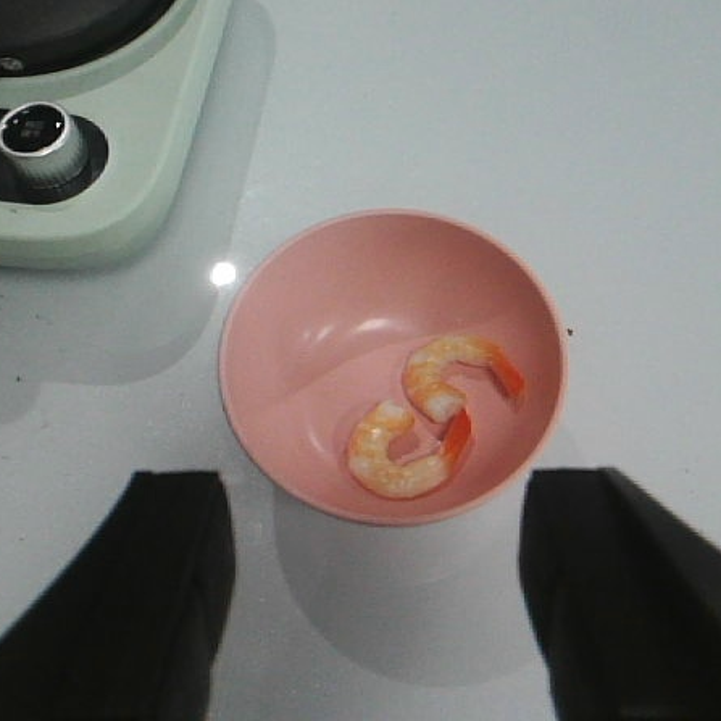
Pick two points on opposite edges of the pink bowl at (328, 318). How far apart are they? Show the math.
True span ≈ 13.2 cm
Edge pixels: (220, 367), (565, 367)
Span in the image = 565 − 220 = 345 px
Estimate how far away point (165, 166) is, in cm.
35.8
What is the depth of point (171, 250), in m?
0.403
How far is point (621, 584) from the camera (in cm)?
8.9
